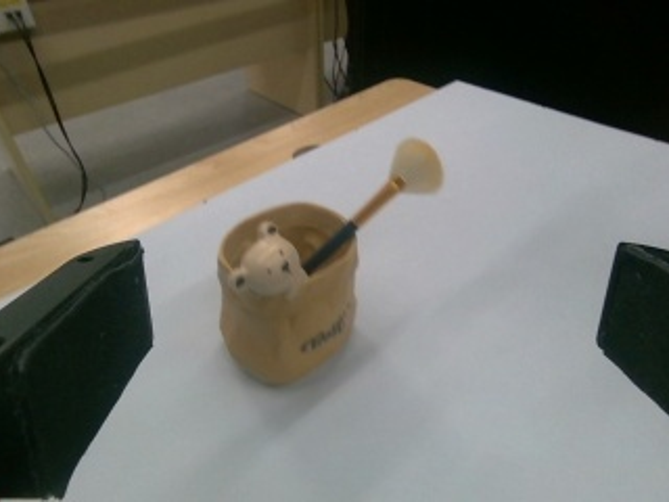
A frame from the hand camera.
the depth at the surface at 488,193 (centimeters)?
41.5cm

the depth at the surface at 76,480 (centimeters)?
22.9cm

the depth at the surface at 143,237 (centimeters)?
37.7cm

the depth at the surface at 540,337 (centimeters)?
29.4cm

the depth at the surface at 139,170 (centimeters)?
178.7cm

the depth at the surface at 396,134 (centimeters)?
50.4cm

